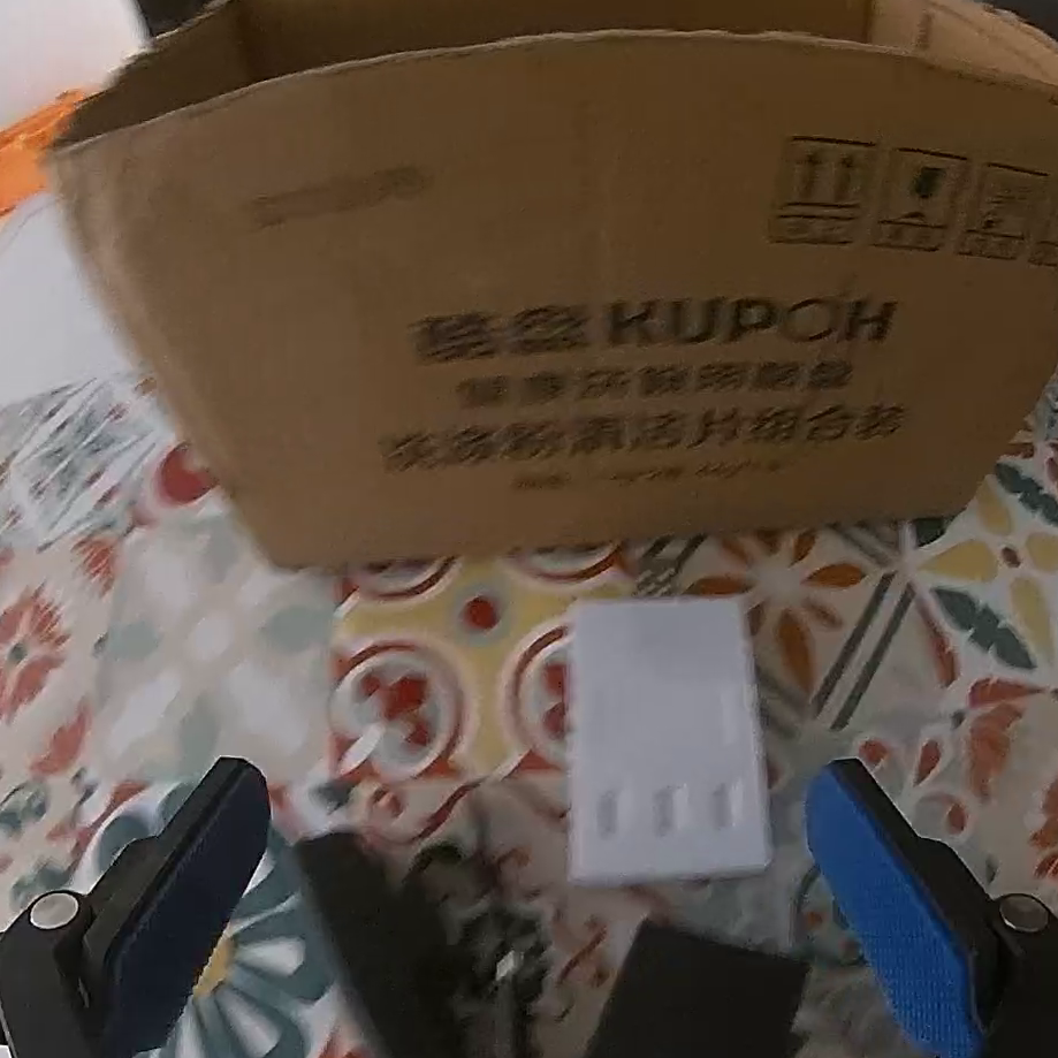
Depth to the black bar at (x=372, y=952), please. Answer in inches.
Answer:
Approx. 5.5 in
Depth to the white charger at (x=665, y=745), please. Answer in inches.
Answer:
Approx. 6.7 in
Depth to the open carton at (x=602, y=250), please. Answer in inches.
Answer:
Approx. 4.7 in
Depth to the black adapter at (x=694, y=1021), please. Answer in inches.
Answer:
Approx. 4.9 in
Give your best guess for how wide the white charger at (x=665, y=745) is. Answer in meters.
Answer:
Approx. 0.050 m
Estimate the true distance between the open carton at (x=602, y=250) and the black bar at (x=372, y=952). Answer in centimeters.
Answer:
Approx. 15.4 cm
